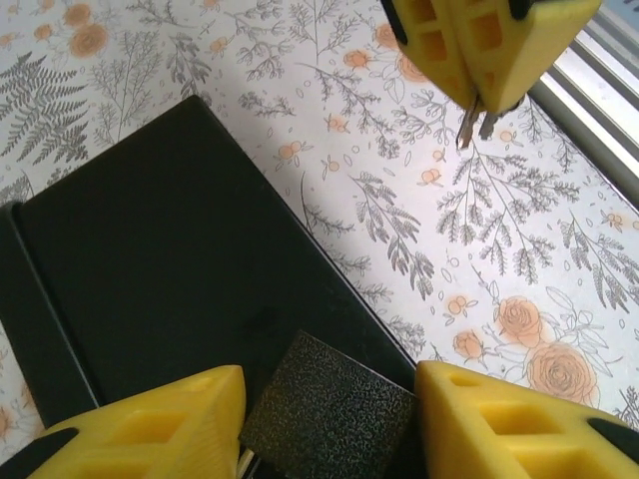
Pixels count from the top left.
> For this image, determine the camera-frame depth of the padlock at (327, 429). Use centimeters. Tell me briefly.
I'd say 8.7 cm.
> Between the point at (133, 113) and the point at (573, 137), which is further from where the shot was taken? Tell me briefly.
The point at (133, 113) is further.
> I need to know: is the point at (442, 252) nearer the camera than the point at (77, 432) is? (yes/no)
no
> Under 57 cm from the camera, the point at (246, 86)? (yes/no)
yes
